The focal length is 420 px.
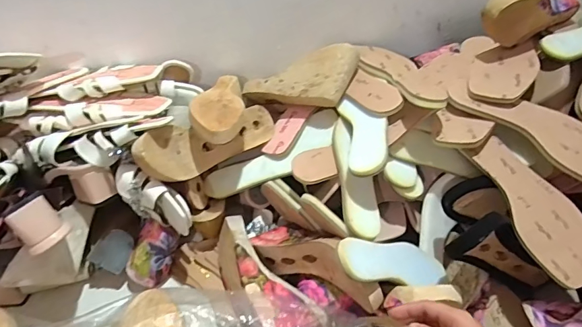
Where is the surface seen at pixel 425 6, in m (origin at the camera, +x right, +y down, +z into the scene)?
(0.232, -0.271, 0.722)

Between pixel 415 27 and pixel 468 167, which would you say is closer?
pixel 468 167

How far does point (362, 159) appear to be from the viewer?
54.9cm

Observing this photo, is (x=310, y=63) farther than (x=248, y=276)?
Yes

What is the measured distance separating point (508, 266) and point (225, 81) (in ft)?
1.699

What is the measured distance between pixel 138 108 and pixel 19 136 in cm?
23.0

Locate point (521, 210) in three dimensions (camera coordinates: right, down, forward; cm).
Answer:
(29.2, 5.9, 53.0)

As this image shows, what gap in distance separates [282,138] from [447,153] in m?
0.251

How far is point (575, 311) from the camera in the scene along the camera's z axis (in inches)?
20.33

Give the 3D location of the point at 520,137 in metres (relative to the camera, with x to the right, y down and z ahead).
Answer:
(0.306, -0.035, 0.558)

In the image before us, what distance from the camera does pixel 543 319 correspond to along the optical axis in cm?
52.5

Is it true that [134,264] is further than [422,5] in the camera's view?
No

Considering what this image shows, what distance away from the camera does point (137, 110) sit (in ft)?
2.067

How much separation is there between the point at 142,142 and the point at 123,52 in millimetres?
248

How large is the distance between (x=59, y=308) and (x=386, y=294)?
20.50 inches

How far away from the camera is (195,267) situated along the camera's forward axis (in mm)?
662

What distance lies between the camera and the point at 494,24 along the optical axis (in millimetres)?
573

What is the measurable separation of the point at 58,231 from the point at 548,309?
62.6cm

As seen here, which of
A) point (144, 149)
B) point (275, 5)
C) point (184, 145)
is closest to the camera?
point (144, 149)

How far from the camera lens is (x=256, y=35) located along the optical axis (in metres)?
0.719

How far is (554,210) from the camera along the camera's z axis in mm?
529

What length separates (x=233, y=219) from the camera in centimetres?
64.3

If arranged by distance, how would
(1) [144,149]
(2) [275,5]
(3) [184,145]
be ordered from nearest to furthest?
1. (1) [144,149]
2. (3) [184,145]
3. (2) [275,5]
